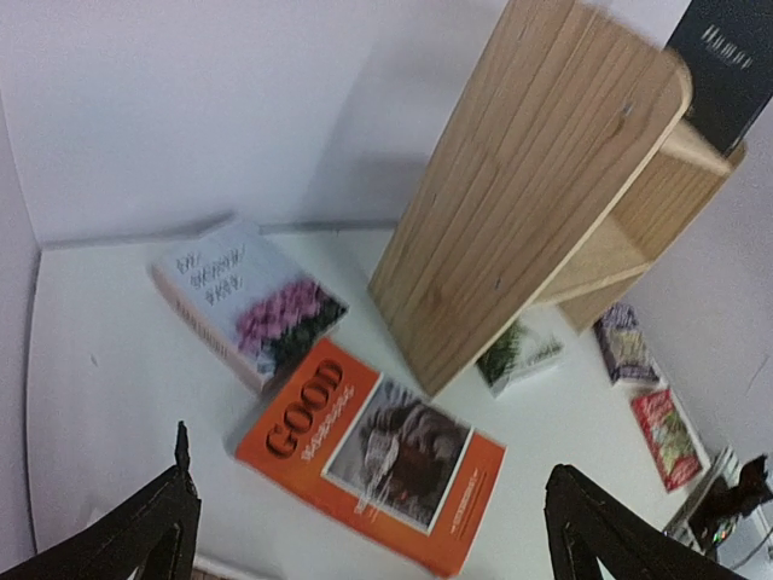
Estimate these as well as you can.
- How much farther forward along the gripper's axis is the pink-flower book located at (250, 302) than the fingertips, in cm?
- 37.2 centimetres
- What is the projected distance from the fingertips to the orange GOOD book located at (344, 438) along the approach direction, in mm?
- 252 millimetres
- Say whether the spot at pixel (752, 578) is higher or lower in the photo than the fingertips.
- lower
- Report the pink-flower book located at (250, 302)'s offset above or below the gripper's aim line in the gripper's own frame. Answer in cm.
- down: 14.4 centimetres
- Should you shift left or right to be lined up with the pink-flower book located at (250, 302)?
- left
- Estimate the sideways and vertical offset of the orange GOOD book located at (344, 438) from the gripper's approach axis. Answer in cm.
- left: 3.4 centimetres, down: 24.6 centimetres
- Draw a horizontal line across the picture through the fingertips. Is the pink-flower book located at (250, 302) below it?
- no
